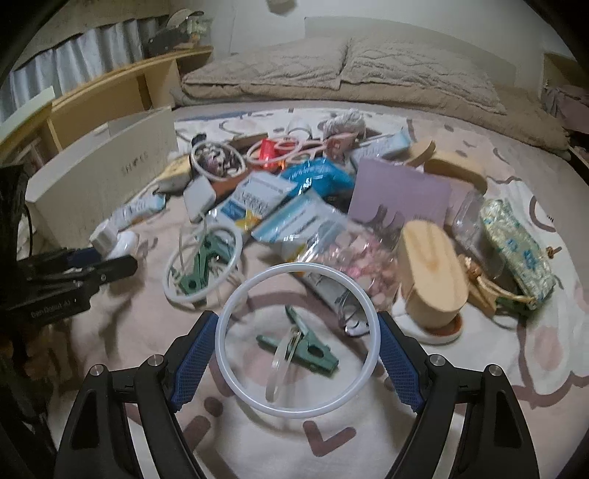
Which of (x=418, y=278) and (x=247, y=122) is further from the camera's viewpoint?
(x=247, y=122)

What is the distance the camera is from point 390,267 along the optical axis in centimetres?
14.9

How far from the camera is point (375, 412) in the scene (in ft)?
0.332

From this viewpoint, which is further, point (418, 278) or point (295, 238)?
point (295, 238)

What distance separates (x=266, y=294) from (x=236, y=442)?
10.3 cm

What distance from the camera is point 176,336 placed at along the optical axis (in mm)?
137

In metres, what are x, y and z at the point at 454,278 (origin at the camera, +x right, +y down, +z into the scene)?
(0.106, 0.017, 0.126)

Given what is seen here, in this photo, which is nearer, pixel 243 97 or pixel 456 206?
pixel 456 206

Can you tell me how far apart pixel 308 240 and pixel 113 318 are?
18.3cm

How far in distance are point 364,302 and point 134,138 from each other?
39.0cm

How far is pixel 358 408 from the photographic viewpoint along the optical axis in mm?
105

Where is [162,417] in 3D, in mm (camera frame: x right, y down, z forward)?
(-39, 47, 44)

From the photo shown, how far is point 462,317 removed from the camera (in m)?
0.127

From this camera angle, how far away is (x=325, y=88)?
0.650 metres

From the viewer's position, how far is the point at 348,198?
0.711 feet

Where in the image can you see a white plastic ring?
(296, 341)

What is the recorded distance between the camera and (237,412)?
0.343 ft

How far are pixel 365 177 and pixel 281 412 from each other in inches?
7.83
